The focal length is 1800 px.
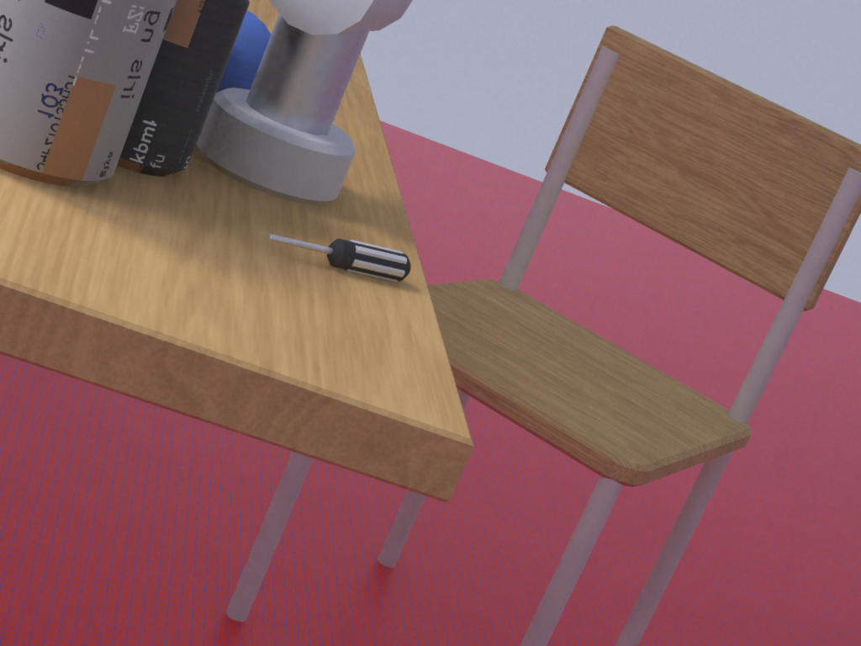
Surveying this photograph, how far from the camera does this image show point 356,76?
4.489 feet

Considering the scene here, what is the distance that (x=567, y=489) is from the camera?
325.9cm

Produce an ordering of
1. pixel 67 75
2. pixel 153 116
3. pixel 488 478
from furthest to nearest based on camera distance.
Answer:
pixel 488 478 > pixel 153 116 > pixel 67 75

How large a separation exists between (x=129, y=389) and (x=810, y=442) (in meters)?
3.621

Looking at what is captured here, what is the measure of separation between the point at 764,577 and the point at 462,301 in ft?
3.731

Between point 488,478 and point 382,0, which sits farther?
point 488,478

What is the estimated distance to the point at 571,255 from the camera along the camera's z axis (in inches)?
195.54

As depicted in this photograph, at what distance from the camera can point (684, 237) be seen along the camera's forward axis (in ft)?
7.893

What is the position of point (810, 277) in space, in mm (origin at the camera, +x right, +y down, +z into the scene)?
(487, -58, 2313)

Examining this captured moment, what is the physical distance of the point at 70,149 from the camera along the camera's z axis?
81.7 cm

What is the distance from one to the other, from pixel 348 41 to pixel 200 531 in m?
1.654

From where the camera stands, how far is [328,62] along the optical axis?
3.128 feet

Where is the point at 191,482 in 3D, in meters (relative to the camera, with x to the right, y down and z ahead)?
(-0.353, 0.235, 2.659)

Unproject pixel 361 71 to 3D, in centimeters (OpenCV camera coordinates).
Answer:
(-5.4, -19.4, 139.6)

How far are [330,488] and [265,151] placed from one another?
1927mm

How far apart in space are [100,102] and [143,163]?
0.081m

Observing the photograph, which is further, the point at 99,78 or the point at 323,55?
the point at 323,55

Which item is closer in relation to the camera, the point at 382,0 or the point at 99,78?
the point at 99,78

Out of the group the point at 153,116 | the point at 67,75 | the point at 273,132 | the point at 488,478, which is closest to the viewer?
the point at 67,75

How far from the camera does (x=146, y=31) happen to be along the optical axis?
81.5 centimetres

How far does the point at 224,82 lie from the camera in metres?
1.029

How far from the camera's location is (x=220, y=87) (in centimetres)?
103.1

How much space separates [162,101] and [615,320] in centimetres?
366.9
